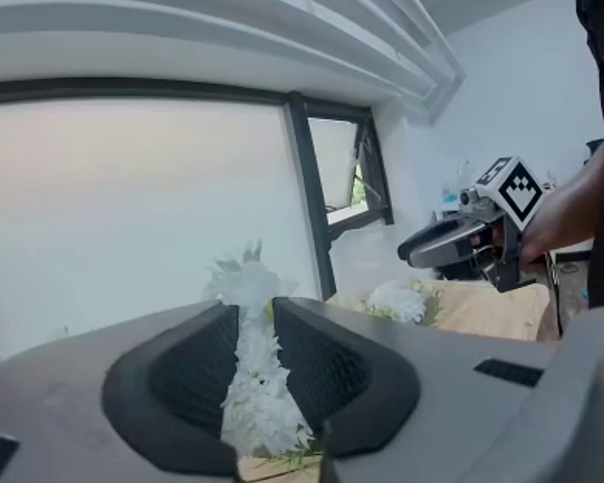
[INFO] pixel (260, 106) observed depth (feet): 3.7
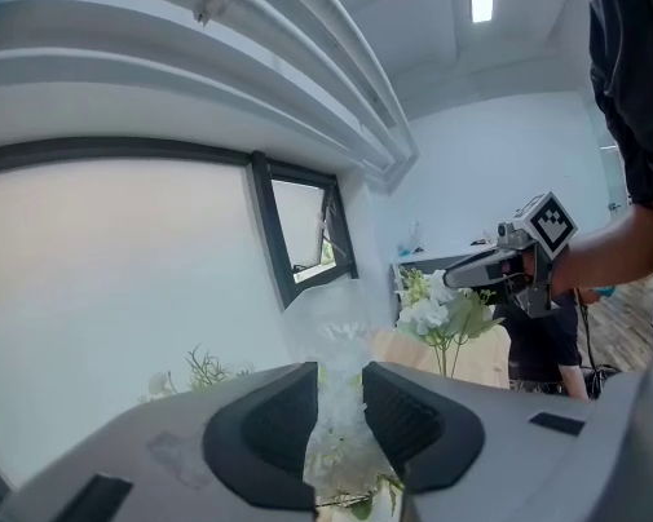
[INFO] pixel (459, 235) observed depth (feet): 7.1
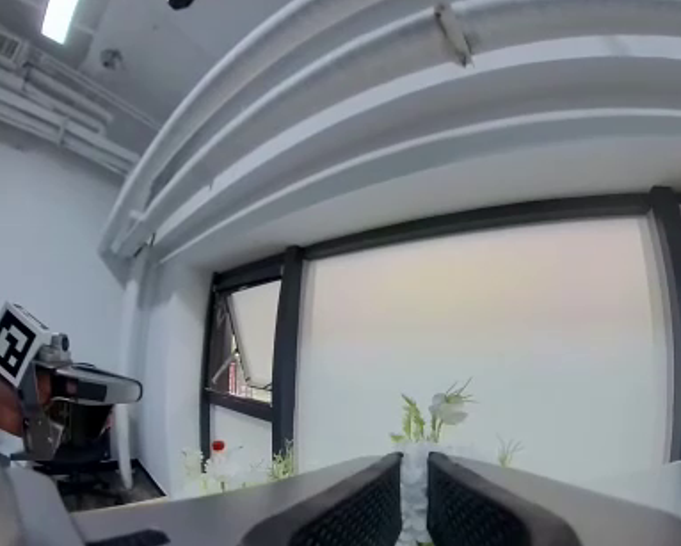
[INFO] pixel (320, 216) observed depth (feet): 3.8
